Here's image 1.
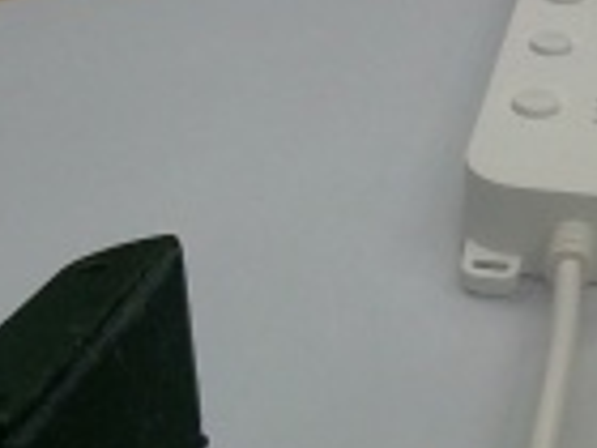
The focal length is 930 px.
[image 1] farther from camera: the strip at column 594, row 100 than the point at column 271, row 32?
No
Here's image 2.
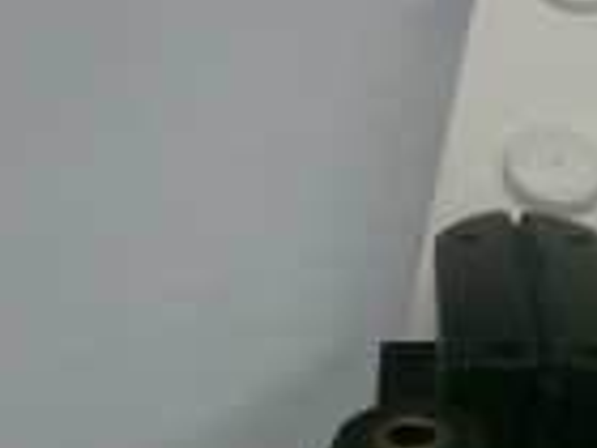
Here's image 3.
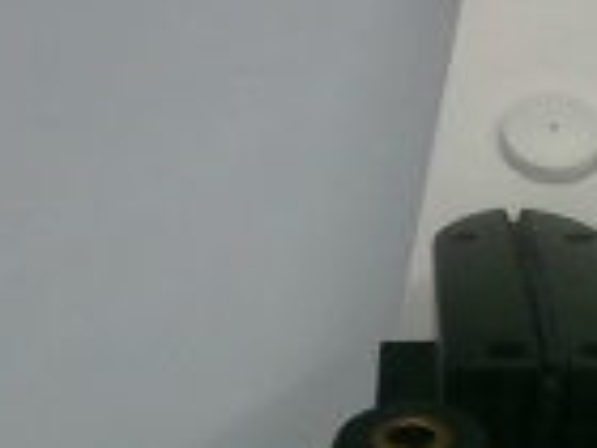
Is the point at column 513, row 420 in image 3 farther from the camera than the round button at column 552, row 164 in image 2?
No
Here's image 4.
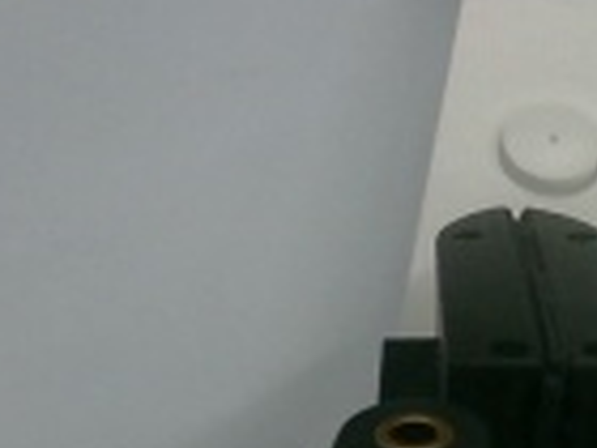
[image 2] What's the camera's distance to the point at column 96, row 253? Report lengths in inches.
6.8 in
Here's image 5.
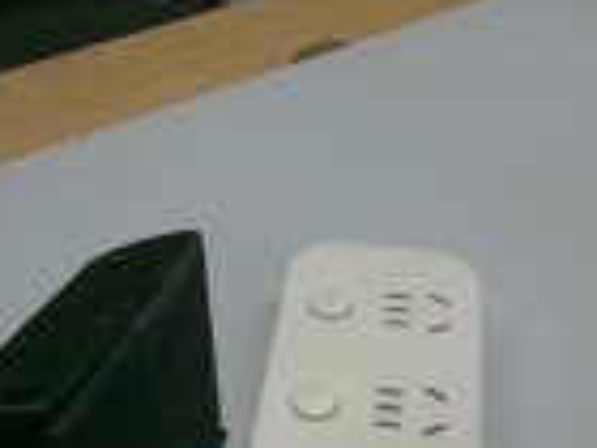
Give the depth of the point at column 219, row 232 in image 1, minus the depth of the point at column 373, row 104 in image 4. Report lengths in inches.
4.9 in
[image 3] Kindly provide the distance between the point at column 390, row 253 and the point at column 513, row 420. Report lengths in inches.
3.2 in
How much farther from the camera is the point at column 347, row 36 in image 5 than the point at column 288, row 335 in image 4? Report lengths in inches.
15.5 in
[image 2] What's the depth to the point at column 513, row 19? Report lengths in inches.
6.1 in
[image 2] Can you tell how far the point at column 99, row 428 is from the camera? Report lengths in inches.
5.9 in
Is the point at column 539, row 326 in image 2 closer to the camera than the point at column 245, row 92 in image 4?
Yes
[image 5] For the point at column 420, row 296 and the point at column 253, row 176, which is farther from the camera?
The point at column 253, row 176
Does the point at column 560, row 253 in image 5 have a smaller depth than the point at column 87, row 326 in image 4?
No
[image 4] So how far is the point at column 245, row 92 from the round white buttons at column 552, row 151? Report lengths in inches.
3.0 in
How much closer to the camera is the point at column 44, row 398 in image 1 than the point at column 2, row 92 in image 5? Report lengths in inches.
16.8 in
